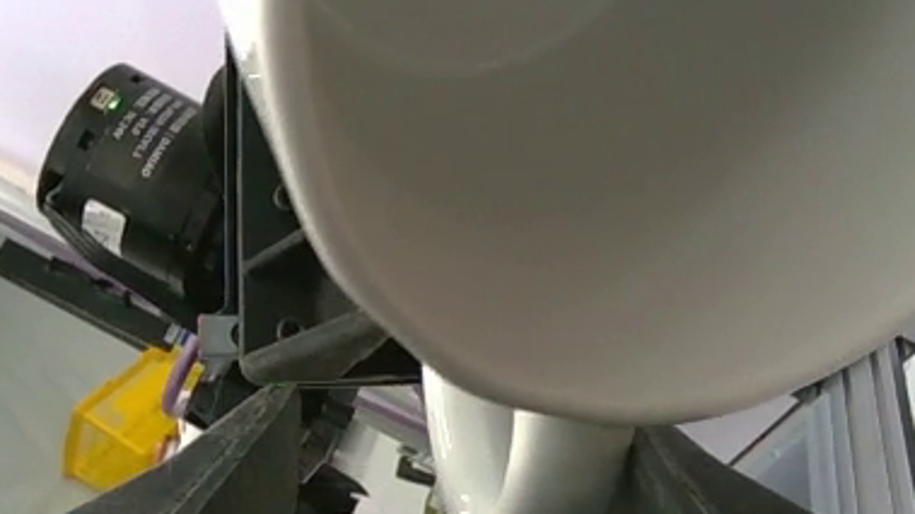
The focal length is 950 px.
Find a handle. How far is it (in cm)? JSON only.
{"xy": [525, 476], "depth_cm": 11.4}
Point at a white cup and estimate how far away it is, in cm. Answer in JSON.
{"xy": [674, 27], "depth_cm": 12.4}
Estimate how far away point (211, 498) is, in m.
0.10
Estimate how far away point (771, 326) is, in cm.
10.1
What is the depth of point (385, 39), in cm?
12.0
